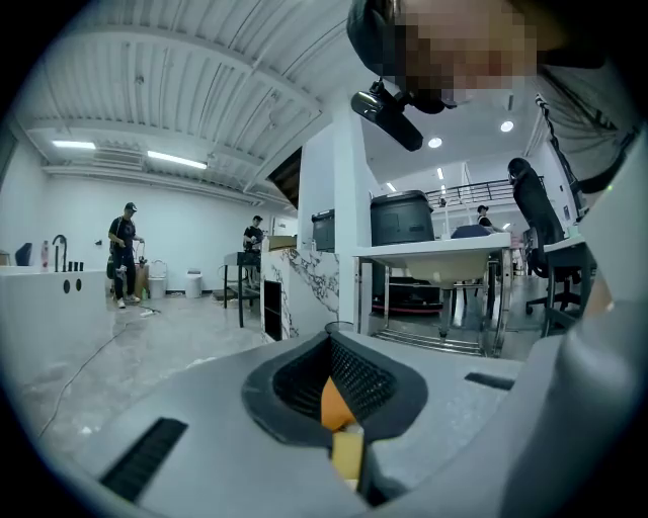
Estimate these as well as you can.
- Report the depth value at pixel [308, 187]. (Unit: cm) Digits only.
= 203.7
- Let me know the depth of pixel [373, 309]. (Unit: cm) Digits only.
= 122.9
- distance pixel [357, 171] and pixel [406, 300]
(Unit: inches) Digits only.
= 45.1
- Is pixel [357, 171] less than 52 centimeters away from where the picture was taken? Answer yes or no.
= No.
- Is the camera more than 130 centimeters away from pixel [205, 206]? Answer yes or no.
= Yes.
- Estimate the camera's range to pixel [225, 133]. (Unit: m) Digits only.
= 1.918
